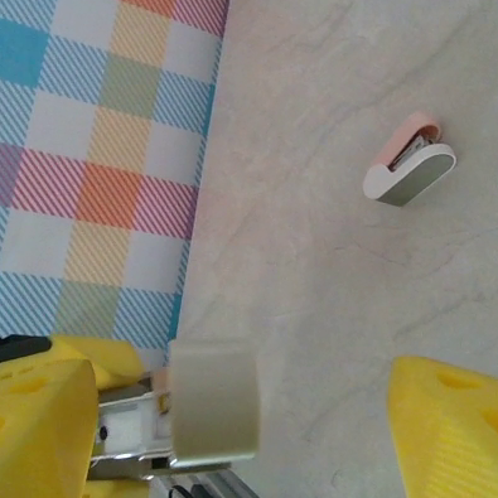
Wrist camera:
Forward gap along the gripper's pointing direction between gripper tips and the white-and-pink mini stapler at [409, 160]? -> about 23.6 cm
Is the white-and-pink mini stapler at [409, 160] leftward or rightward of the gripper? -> right
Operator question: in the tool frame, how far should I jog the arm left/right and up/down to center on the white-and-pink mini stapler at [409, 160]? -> right 11.5 cm, down 5.0 cm
